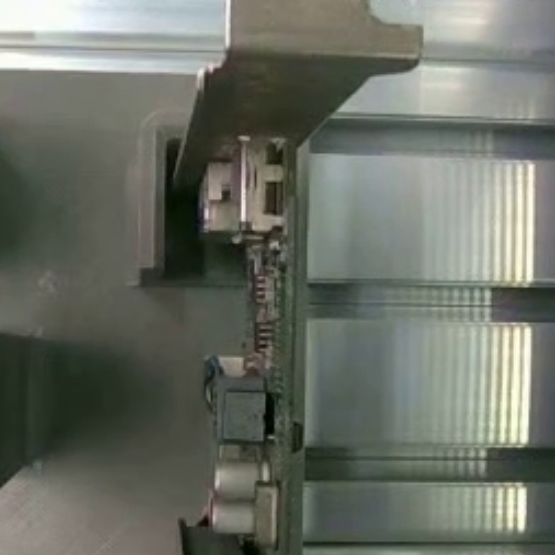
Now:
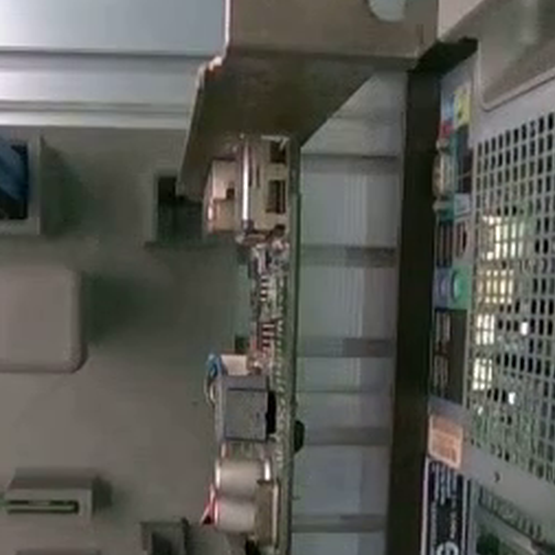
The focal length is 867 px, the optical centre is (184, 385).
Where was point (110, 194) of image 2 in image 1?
[77, 190]
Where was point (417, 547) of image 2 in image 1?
out of view
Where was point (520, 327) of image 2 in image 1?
out of view
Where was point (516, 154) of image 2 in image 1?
out of view
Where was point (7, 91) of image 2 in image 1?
out of view
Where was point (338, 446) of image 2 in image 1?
out of view
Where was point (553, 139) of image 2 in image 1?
out of view
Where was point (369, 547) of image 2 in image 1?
out of view
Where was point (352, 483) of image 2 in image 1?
out of view
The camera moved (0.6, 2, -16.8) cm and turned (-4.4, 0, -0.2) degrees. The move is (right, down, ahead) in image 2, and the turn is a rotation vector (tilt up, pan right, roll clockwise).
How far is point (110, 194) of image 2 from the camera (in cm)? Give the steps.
Same point in image 1: (77, 190)
Lens distortion: small
With the camera's turn undone = (77, 190) rotated by (4.4, 0, 0.2) degrees = (76, 118)
Disparity in y = 118 - 194 = -76 px
Pixels from centre = 118 - 385 = -267 px
Depth = (focal length * move down - pixels from centre * move ahead) / disparity = (867 * 2 - (-267) * (-16.8)) / (-76) = (1734 - 4485.6) / (-76) = -2751.6 / (-76) = 36.2 cm
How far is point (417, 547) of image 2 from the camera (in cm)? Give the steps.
Same point in image 1: out of view, so can't triangulate
Estimated depth: about 37.7 cm
